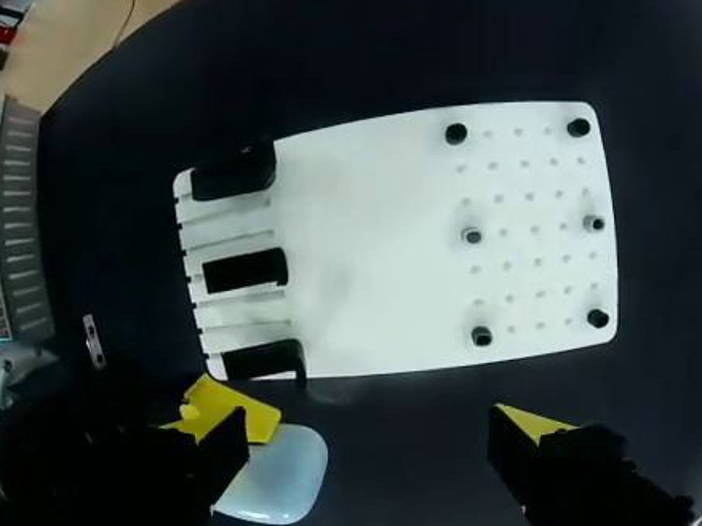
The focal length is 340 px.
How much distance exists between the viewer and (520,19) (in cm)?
16.5

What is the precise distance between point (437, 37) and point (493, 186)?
107 mm

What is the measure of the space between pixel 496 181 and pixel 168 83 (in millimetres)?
265

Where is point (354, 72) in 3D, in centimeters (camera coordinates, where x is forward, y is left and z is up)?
(19.6, 0.0, 12.4)

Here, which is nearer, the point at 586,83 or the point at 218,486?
the point at 218,486

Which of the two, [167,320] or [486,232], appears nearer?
[486,232]

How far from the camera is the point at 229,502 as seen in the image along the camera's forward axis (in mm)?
95

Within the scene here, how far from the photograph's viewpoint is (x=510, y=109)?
0.565ft

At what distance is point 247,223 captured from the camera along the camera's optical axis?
21.6 cm

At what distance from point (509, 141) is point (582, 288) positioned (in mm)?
101

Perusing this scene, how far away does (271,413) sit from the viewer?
0.125 meters

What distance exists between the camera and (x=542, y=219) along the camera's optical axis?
0.577 ft

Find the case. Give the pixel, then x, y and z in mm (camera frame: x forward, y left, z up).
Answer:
[271, 474], at (100, 30, -73)

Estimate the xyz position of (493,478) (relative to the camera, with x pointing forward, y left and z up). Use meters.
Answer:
(0.206, -0.108, -0.166)

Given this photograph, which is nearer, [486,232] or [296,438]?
[296,438]

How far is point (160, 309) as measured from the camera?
24.9cm

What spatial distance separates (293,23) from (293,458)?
0.265m

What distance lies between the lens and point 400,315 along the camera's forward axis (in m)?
0.201
